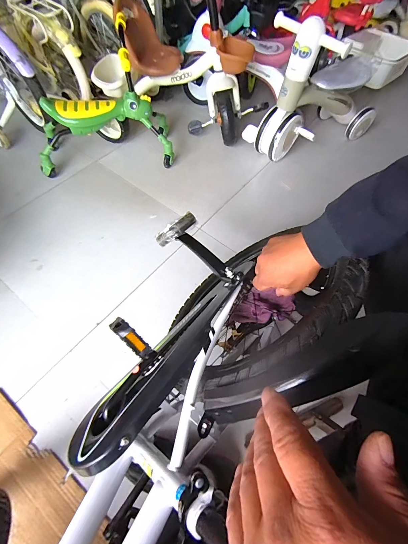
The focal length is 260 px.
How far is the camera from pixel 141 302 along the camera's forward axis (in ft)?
2.841

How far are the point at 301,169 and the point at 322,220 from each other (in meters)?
0.906

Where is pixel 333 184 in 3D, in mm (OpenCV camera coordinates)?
(569, -385, 1153)

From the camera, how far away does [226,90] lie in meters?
1.060

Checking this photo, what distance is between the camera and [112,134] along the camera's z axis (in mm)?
1093

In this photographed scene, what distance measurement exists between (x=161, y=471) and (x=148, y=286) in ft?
1.967

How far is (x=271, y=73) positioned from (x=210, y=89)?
0.325 m

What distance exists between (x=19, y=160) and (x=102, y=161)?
18.09 inches

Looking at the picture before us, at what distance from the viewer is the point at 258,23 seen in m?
1.224

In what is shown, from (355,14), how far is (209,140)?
991 mm

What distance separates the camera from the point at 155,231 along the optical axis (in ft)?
3.246

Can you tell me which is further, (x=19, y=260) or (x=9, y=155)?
(x=9, y=155)

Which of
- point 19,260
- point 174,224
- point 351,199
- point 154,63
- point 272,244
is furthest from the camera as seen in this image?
point 154,63

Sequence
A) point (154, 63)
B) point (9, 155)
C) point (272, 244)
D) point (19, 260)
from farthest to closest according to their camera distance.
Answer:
point (9, 155) → point (154, 63) → point (19, 260) → point (272, 244)

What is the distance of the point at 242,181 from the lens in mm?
1174

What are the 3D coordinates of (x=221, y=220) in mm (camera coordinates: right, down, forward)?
(72, -206, 1044)

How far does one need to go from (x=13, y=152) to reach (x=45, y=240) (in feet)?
1.912

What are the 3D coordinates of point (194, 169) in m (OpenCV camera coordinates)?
(-0.040, -0.453, 1.166)

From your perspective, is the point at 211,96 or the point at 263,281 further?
the point at 211,96

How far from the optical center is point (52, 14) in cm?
101.2

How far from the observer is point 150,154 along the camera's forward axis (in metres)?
1.133

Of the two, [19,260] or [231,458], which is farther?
[19,260]

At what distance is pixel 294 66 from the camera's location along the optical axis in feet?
2.995
